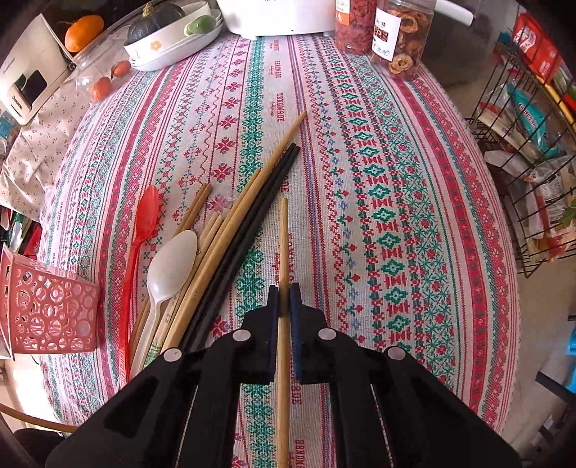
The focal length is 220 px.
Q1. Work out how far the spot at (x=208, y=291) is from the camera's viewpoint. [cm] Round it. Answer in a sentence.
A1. Relative to the camera, the spot at (x=208, y=291) sits at a depth of 13 cm.

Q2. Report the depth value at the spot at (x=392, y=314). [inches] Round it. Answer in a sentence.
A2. Seen from the camera, the spot at (x=392, y=314) lies at a depth of 5 in.

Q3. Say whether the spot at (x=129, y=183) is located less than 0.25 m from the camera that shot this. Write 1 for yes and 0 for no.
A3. 1

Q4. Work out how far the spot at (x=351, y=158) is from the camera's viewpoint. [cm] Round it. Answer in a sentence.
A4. Along the camera's viewing axis, the spot at (x=351, y=158) is 15 cm out.

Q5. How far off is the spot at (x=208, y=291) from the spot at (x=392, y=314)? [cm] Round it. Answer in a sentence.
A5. The distance separating the spot at (x=392, y=314) and the spot at (x=208, y=291) is roughly 11 cm.

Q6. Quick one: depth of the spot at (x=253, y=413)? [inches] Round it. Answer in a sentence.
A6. The camera sees the spot at (x=253, y=413) at a depth of 4 in.

